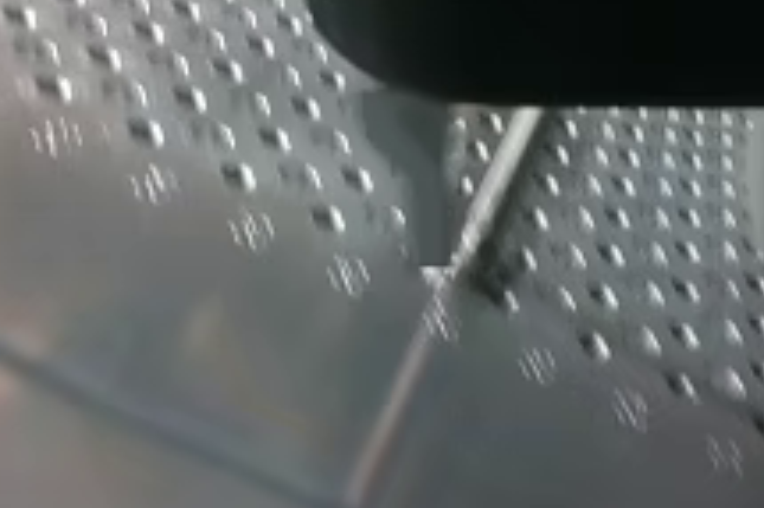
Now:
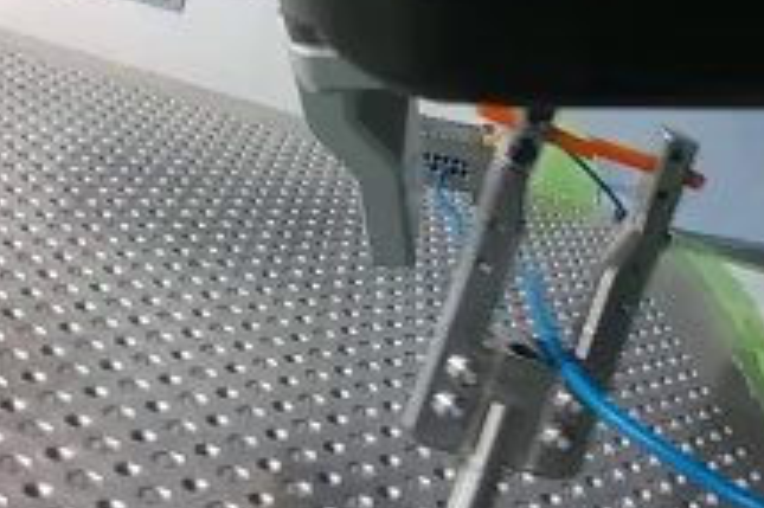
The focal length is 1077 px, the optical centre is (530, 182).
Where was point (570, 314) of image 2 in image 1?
out of view
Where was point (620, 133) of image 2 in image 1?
out of view
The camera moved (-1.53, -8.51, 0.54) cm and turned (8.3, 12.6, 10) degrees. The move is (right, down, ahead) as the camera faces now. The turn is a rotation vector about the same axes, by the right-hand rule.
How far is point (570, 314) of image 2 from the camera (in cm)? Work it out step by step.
Same point in image 1: out of view, so can't triangulate
Depth ≈ 58.8 cm
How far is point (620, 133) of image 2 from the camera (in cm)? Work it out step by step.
Same point in image 1: out of view, so can't triangulate
Depth ≈ 105.4 cm
